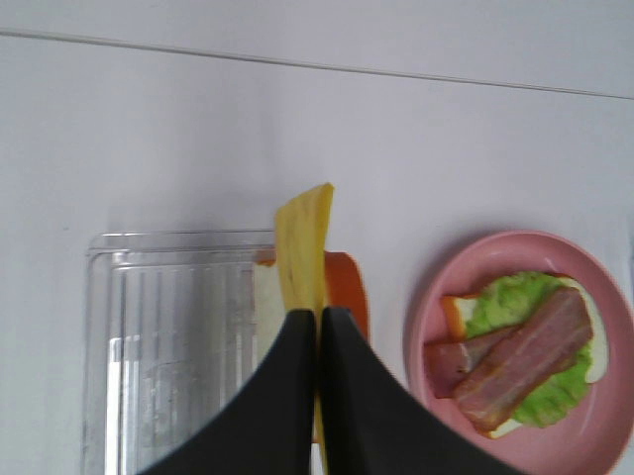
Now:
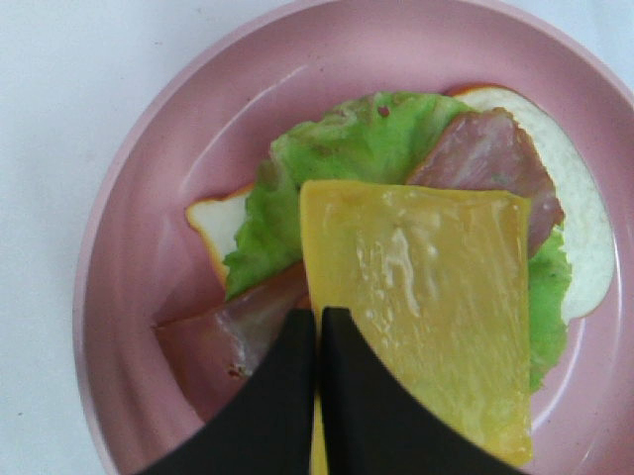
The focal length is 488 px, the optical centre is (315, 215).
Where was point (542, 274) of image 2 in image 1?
[581, 359]
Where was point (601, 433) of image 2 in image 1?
[592, 442]
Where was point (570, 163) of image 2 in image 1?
[596, 316]
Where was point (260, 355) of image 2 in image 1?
[473, 365]
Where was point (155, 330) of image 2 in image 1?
[422, 346]
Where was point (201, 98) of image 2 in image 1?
[464, 256]
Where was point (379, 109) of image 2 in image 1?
[531, 277]
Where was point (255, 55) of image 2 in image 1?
[486, 244]
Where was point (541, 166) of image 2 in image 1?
[586, 313]
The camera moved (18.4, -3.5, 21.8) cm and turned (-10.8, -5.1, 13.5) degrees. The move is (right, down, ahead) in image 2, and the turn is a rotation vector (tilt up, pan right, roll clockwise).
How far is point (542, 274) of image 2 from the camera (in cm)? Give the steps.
Match in image 1: (581, 359)
Lens distortion: small
With the camera's turn undone = (581, 359) rotated by (10.8, 5.1, -13.5) degrees = (649, 197)
Disparity in x = 649 - 542 = 107 px
Pixels from centre = 649 - 315 = 334 px
Depth = (focal length * move right - pixels from centre * move ahead) / disparity = (488 * 18.4 - 334 * 21.8) / 107 = (8979.2 - 7281.2) / 107 = 1698 / 107 = 15.9 cm
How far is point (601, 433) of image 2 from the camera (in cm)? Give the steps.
Match in image 1: (592, 442)
Lens distortion: small
With the camera's turn undone = (592, 442) rotated by (10.8, 5.1, -13.5) degrees = (671, 274)
Disparity in y = 274 - 433 = -159 px
Pixels from centre = 274 - 215 = 59 px
Depth = (focal length * move down - pixels from centre * move ahead) / disparity = (488 * (-3.5) - 59 * 21.8) / (-159) = (-1708 - 1286.2) / (-159) = -2994.2 / (-159) = 18.8 cm
